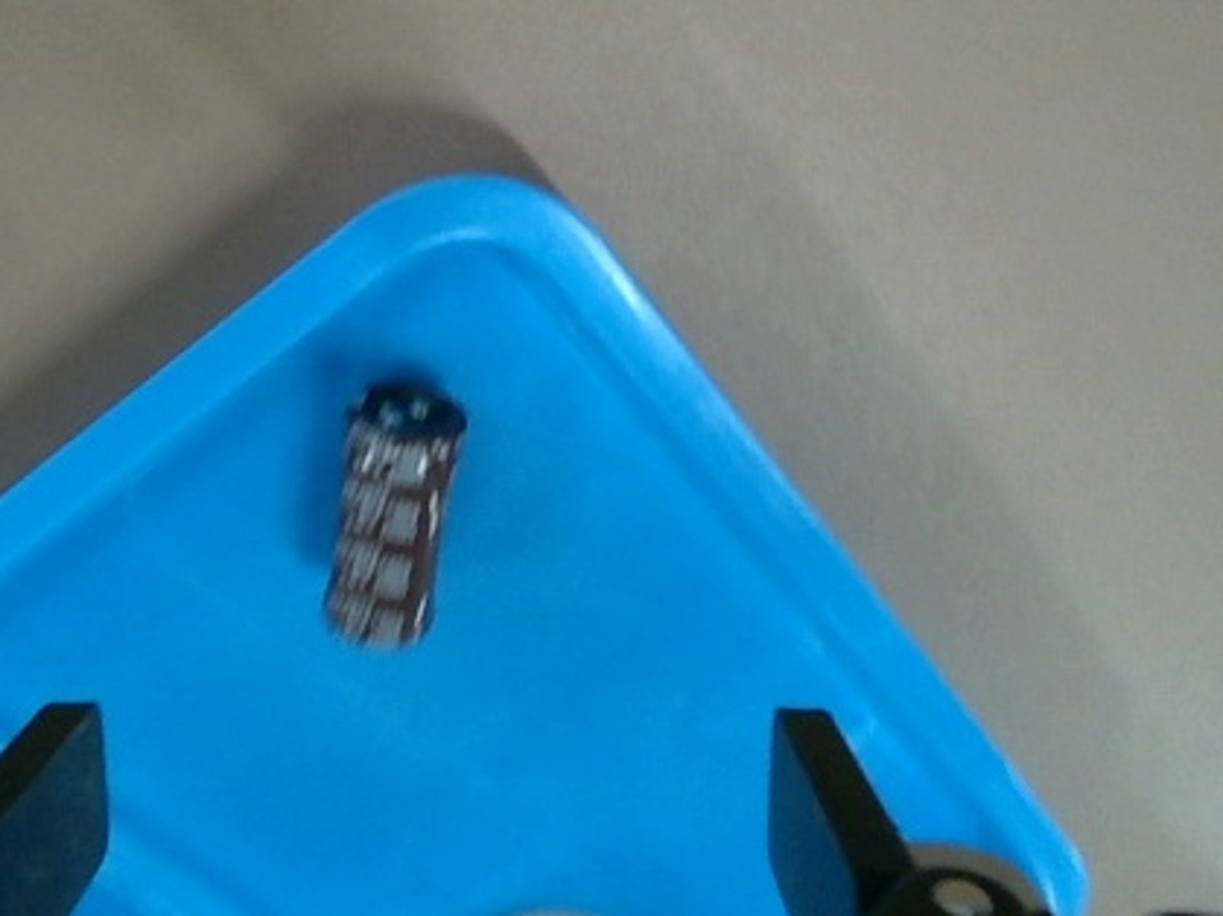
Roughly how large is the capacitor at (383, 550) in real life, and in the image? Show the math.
Physical size ≈ 6.6 cm
Opposite edges: (367, 642), (414, 384)
Size in the image = √((414 − 367)² + (642 − 384)²) = 262 px
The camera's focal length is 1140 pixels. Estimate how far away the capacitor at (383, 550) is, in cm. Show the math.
Depth = focal length × physical size / size in the image = 1140 × 6.6 / 262 = 28.7 cm
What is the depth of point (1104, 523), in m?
0.326
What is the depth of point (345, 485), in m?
0.269
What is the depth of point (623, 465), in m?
0.301
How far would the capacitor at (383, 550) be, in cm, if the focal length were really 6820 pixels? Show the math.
Depth = focal length × physical size / size in the image = 6820 × 6.6 / 262 = 171.8 cm
